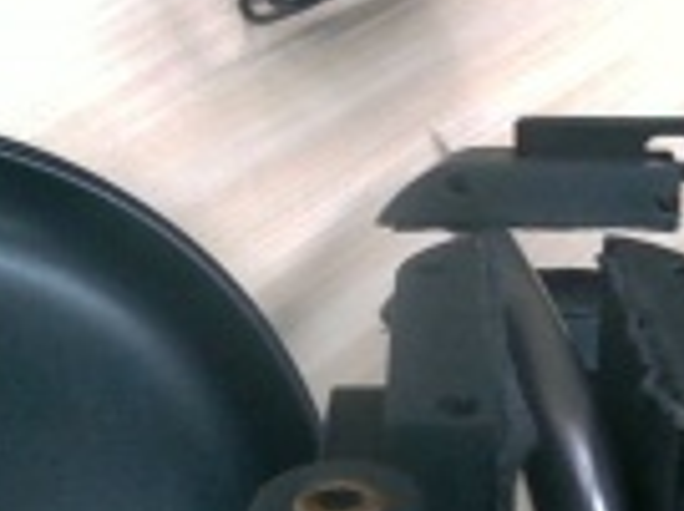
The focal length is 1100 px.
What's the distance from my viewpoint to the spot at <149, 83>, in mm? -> The estimated depth of the spot at <149, 83> from the camera is 294 mm.
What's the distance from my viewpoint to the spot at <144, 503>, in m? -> The spot at <144, 503> is at a depth of 0.265 m.
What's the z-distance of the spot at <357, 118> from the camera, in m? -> The z-distance from the camera to the spot at <357, 118> is 0.328 m.
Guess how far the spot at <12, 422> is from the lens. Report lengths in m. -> The spot at <12, 422> has a depth from the camera of 0.253 m.
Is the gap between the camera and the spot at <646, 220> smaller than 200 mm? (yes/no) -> Yes.
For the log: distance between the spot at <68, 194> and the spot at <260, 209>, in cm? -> The distance separating the spot at <68, 194> and the spot at <260, 209> is roughly 7.4 cm.
